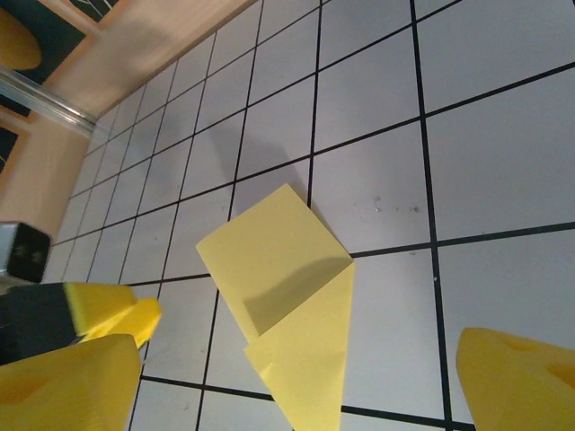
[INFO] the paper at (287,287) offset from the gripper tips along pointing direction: 15 centimeters
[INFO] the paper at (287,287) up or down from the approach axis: down
